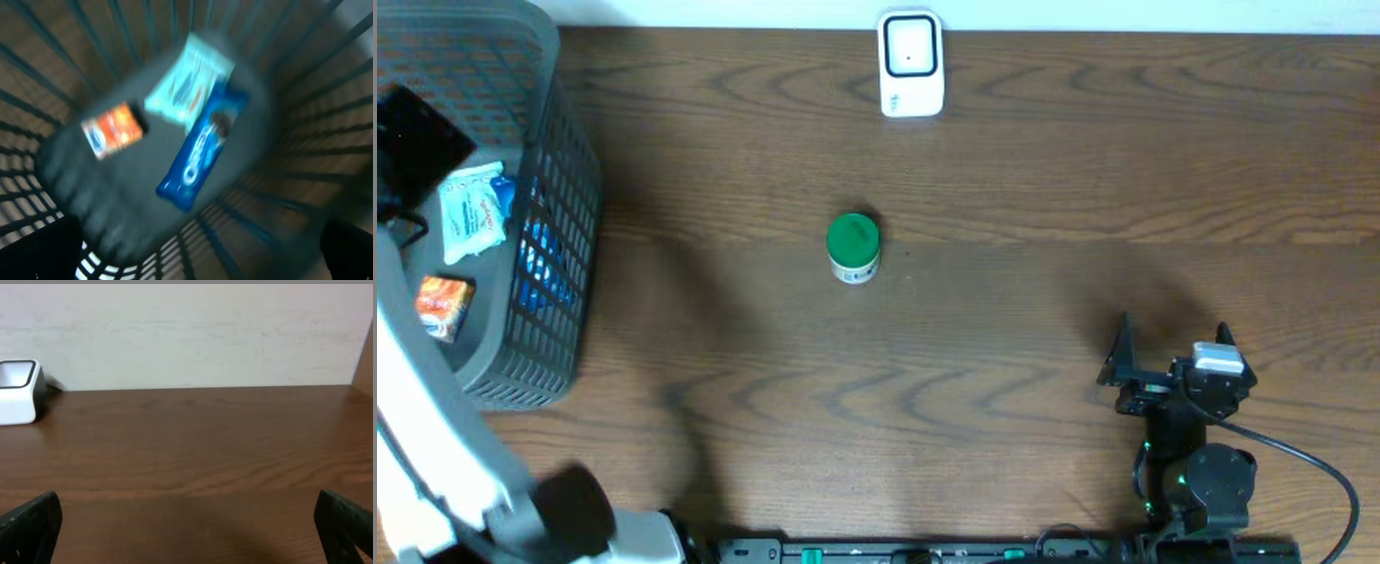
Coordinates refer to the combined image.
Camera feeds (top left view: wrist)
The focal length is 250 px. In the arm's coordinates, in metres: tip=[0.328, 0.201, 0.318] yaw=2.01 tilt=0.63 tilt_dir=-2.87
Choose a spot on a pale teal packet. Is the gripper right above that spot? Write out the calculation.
Pale teal packet: pixel (186, 81)
Where the gripper would land: (175, 194)
Error right in the image ≈ 0.011 m
Error up in the image ≈ 0.173 m
Image right, in the arm's axes = (cos(yaw), sin(yaw)) = (cos(2.01), sin(2.01)) = (-0.425, 0.905)
Image up, in the arm's axes = (-sin(yaw), cos(yaw)) = (-0.905, -0.425)
Move = error right × image right + error up × image up = 0.011 × (-0.425, 0.905) + 0.173 × (-0.905, -0.425) = (-0.161, -0.064) m
New position = tip + move = (0.328, 0.201) + (-0.161, -0.064) = (0.167, 0.137) m
Distance to move = √((-0.161)² + (-0.064)²) = 0.173 m
Lined up (within 0.02 m)? 0.173 ≥ 0.02, so no
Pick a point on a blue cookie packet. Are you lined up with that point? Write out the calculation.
Blue cookie packet: pixel (202, 152)
Where the gripper would land: (175, 194)
Error right in the image ≈ 0.038 m
Error up in the image ≈ 0.063 m
Image right, in the arm's axes = (cos(yaw), sin(yaw)) = (cos(2.01), sin(2.01)) = (-0.425, 0.905)
Image up, in the arm's axes = (-sin(yaw), cos(yaw)) = (-0.905, -0.425)
Move = error right × image right + error up × image up = 0.038 × (-0.425, 0.905) + 0.063 × (-0.905, -0.425) = (-0.073, 0.008) m
New position = tip + move = (0.328, 0.201) + (-0.073, 0.008) = (0.255, 0.209) m
Distance to move = √((-0.073)² + 0.008²) = 0.073 m
Lined up (within 0.02 m)? 0.073 ≥ 0.02, so no
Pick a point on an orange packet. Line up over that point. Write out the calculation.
Orange packet: pixel (111, 130)
Where the gripper would land: (175, 194)
Error right in the image ≈ -0.094 m
Error up in the image ≈ 0.089 m
Image right, in the arm's axes = (cos(yaw), sin(yaw)) = (cos(2.01), sin(2.01)) = (-0.425, 0.905)
Image up, in the arm's axes = (-sin(yaw), cos(yaw)) = (-0.905, -0.425)
Move = error right × image right + error up × image up = -0.094 × (-0.425, 0.905) + 0.089 × (-0.905, -0.425) = (-0.041, -0.123) m
New position = tip + move = (0.328, 0.201) + (-0.041, -0.123) = (0.287, 0.078) m
Distance to move = √((-0.041)² + (-0.123)²) = 0.130 m
Lined up before the move (within 0.02 m)? 0.130 ≥ 0.02, so no
